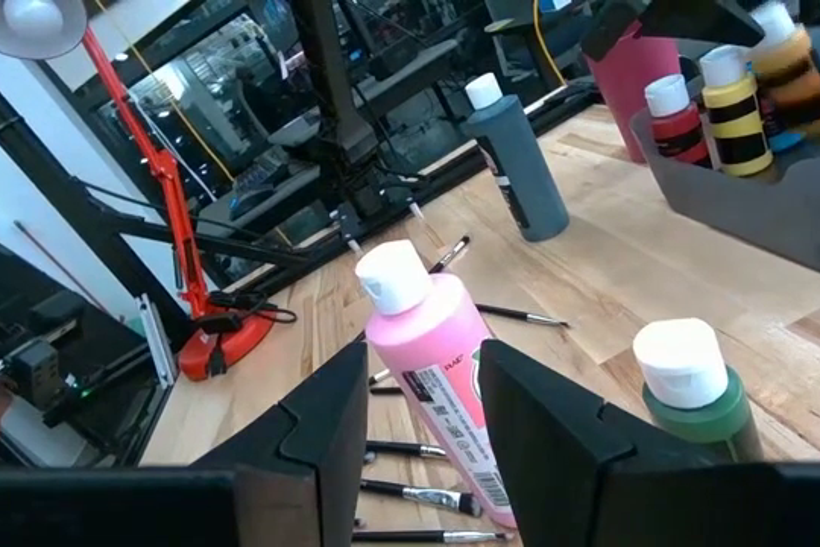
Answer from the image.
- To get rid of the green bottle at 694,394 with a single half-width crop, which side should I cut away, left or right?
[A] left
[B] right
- [B] right
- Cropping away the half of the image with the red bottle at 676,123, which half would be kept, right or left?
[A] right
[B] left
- [B] left
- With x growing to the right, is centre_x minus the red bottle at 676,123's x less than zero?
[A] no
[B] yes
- [B] yes
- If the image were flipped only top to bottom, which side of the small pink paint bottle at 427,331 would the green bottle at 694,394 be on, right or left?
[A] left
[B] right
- [B] right
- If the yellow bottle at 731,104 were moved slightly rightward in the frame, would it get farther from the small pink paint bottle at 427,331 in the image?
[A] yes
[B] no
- [A] yes
